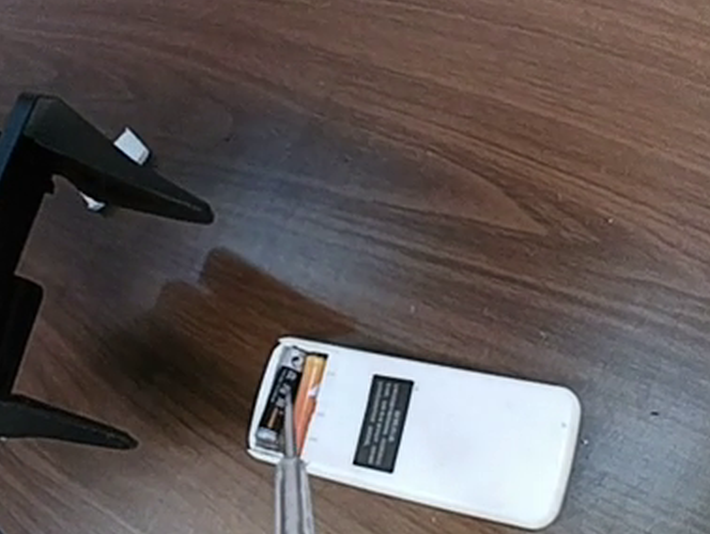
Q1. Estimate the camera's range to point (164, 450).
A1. 28.8 cm

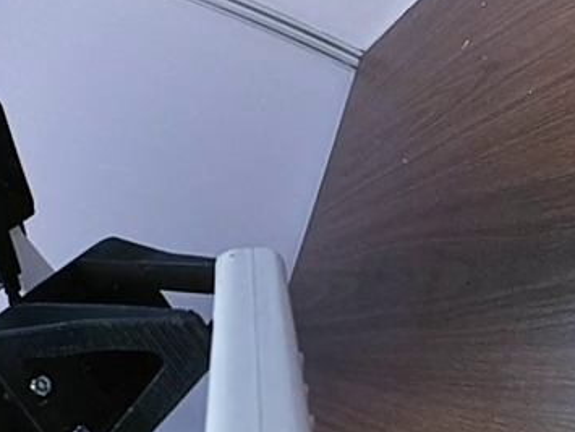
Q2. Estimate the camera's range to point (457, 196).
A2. 44.4 cm

